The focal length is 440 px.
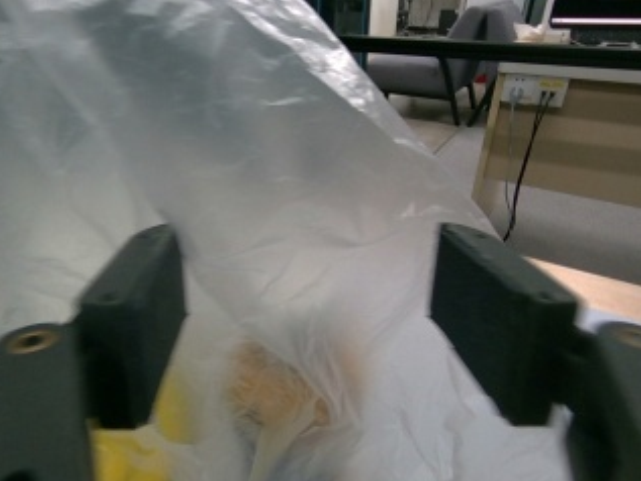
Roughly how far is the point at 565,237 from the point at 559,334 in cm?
202.7

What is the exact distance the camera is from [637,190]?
1401mm

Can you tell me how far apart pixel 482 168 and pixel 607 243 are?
2.189 feet

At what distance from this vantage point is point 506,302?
8.2 cm

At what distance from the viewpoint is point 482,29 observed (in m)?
2.20

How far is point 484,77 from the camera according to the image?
3.72m

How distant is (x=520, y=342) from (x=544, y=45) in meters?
1.28

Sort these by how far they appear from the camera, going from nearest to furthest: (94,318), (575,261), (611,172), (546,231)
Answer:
1. (94,318)
2. (611,172)
3. (575,261)
4. (546,231)

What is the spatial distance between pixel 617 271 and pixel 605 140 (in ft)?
1.76

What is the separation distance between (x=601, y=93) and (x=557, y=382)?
5.039 ft

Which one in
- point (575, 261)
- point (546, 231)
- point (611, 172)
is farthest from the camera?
point (546, 231)

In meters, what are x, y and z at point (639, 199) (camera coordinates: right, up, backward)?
(0.963, 0.126, -1.409)

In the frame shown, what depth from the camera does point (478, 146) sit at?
9.448 feet

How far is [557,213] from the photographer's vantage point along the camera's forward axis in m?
2.03

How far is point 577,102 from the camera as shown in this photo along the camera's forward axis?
1368 mm

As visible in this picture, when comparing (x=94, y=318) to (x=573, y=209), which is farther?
(x=573, y=209)

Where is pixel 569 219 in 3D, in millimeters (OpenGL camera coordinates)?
(1075, 93, -1998)

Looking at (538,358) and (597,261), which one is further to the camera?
(597,261)

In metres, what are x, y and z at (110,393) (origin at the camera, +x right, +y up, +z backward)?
(-0.036, -0.026, -0.071)

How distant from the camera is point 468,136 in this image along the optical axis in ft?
10.22

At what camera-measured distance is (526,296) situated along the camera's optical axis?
0.257 feet

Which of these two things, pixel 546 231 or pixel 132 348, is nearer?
pixel 132 348

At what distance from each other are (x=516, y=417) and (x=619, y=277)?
185.1 centimetres
